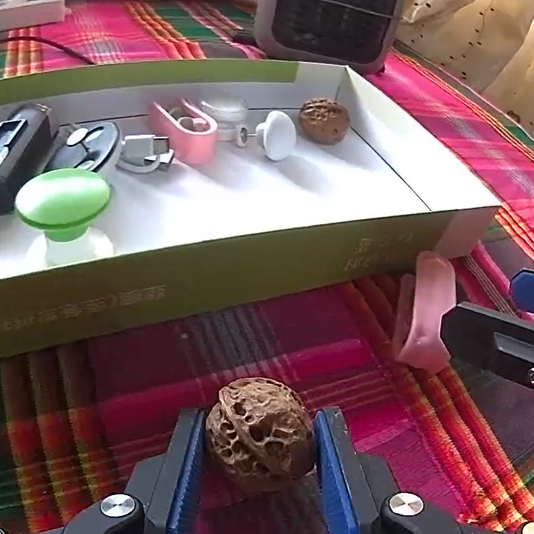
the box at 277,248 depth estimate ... 14.2 cm.
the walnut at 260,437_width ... 2.6 cm.
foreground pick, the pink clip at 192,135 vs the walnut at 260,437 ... The walnut.
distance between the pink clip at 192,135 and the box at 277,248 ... 9.1 cm.
